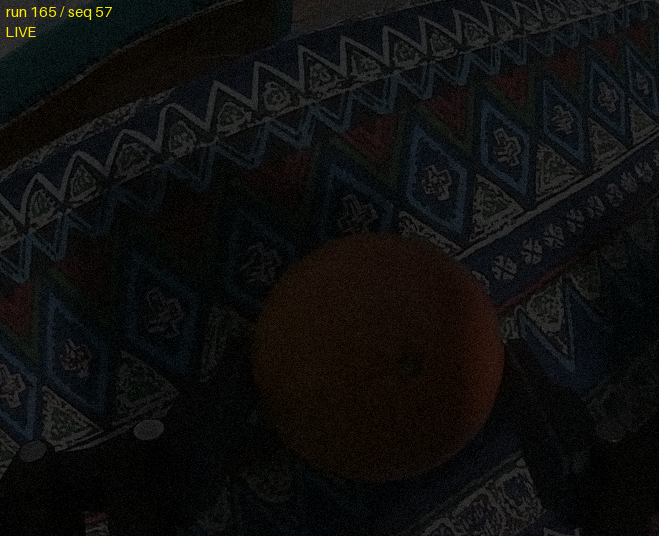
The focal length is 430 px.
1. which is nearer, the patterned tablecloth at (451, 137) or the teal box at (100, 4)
Going with the patterned tablecloth.
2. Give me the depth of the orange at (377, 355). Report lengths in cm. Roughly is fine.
The depth is 9 centimetres.
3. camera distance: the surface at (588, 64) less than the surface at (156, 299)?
no
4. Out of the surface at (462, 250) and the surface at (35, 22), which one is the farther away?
Farther: the surface at (35, 22)
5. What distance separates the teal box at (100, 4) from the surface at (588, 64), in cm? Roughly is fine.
~27 centimetres
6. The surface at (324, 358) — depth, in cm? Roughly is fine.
9 centimetres.
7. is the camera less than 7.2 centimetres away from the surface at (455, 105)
no
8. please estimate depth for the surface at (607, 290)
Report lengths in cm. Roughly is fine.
The depth is 15 centimetres.
